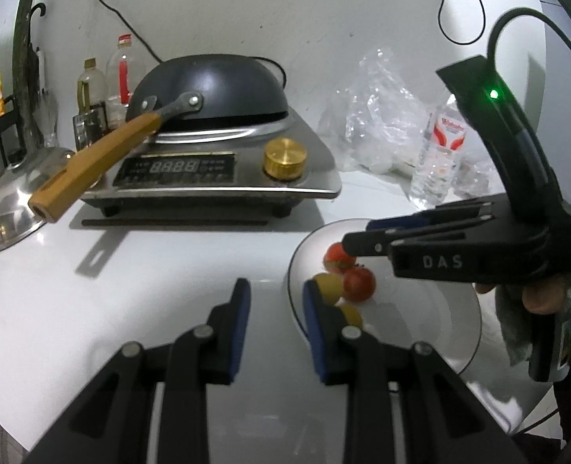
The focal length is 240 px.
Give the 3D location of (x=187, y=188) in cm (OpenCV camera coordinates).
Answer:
(-8.7, -3.9, 20.1)

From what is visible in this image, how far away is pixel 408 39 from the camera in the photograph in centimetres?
43.8

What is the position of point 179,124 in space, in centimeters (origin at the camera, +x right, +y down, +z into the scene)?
(-13.1, -13.3, 25.8)

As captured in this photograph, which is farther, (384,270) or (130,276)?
(384,270)

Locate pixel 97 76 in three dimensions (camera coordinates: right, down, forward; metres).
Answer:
(-0.461, -0.386, 0.363)

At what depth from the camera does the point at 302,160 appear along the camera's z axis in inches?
8.07

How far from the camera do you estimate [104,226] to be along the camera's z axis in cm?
23.8

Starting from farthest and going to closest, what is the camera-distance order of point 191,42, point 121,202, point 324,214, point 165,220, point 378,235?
point 191,42, point 324,214, point 165,220, point 121,202, point 378,235

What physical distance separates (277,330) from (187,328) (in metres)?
0.068

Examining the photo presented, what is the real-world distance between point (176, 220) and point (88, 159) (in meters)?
0.132

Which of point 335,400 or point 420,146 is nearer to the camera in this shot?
point 335,400

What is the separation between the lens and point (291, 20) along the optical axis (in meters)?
0.419

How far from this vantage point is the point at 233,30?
42.4 cm

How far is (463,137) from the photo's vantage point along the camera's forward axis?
0.263 meters

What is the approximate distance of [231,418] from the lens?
0.113 meters

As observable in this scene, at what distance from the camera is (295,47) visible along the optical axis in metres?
0.466

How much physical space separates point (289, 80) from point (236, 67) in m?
0.271

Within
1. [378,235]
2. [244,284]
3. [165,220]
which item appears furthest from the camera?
[165,220]

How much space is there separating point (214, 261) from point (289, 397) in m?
0.139

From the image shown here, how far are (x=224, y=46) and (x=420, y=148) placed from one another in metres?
0.500

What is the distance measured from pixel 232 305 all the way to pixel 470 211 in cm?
16.1

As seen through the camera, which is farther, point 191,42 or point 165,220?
point 191,42

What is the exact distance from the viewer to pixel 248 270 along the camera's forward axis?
21.6 centimetres
